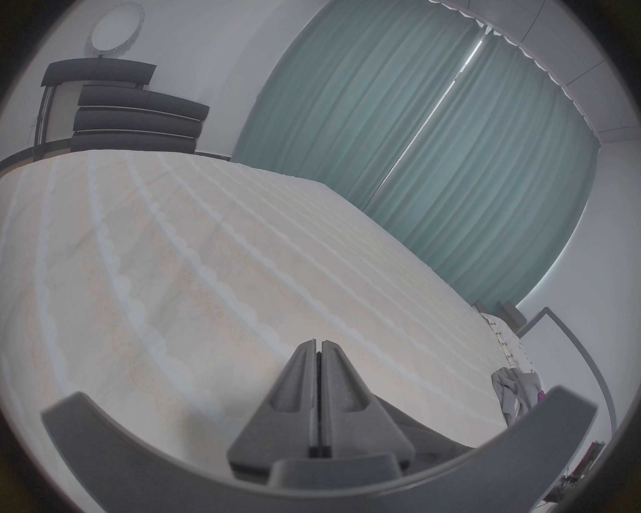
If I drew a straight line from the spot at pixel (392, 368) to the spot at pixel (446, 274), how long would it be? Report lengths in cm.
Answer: Approximately 142.5 cm.
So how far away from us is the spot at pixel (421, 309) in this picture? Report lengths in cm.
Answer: I'd say 38.4 cm.
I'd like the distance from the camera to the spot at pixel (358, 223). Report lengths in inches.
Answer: The camera is 28.6 in from the spot at pixel (358, 223).
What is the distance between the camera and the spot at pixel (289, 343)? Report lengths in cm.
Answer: Roughly 15.0 cm from the viewpoint.
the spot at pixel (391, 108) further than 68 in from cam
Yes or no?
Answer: No
